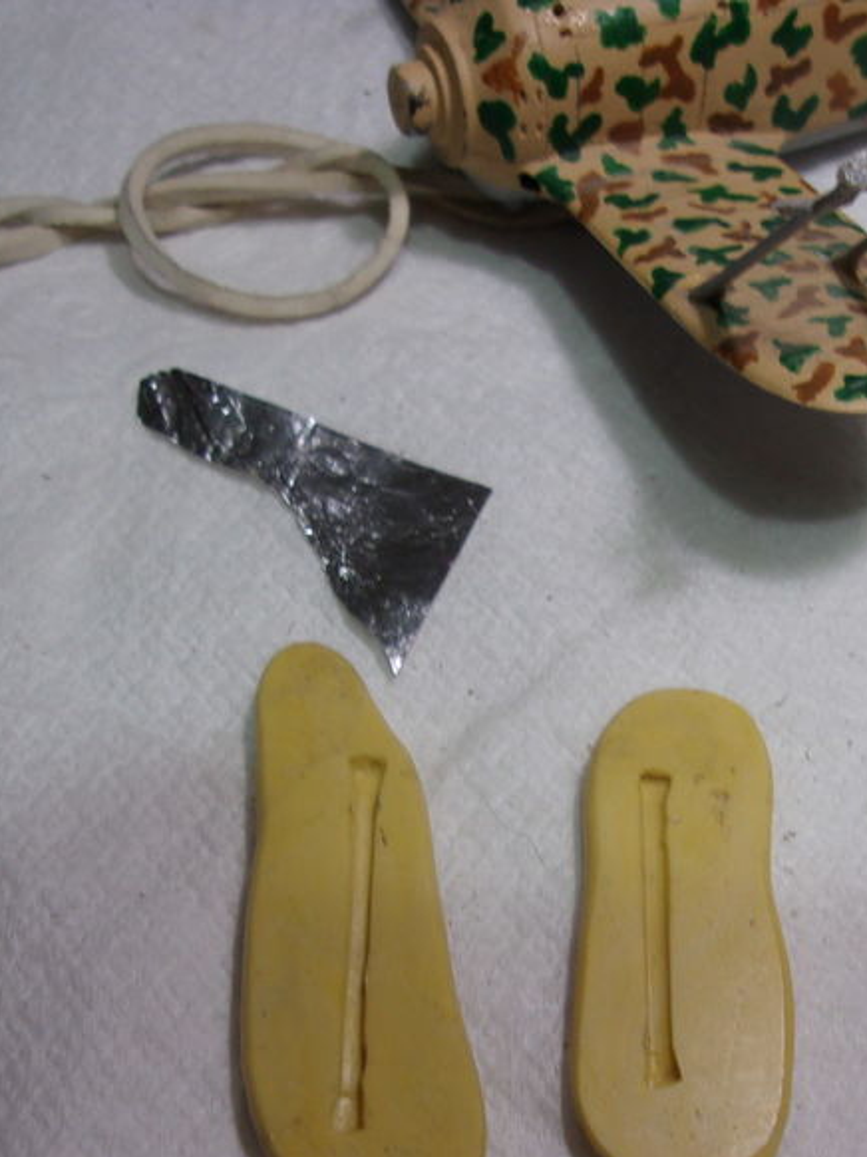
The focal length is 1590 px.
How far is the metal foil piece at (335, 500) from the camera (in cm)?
17.7
